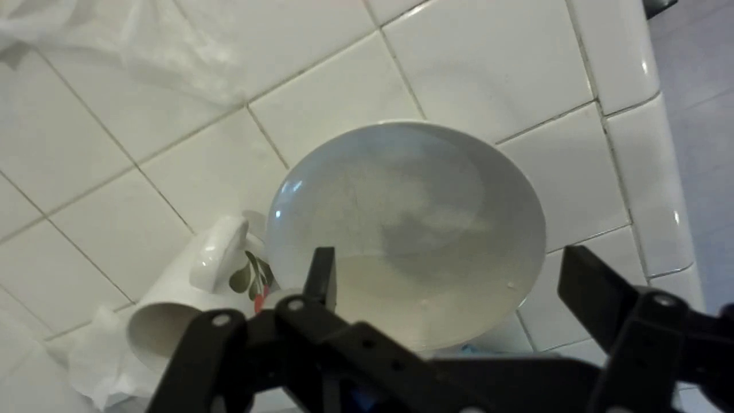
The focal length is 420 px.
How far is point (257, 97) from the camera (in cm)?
30.9
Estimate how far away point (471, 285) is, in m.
0.358
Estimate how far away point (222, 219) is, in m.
0.309
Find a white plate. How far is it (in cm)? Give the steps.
Pixel: (401, 195)
Opposite edges: (289, 172), (533, 285)
Span in pixels = sqrt((533 - 289)**2 + (285 - 172)**2) = 269 px
Actual span ~ 20.8 cm
Distance from the camera = focal length * actual span / span in pixels = 420 * 20.8 / 269 = 32.5 cm
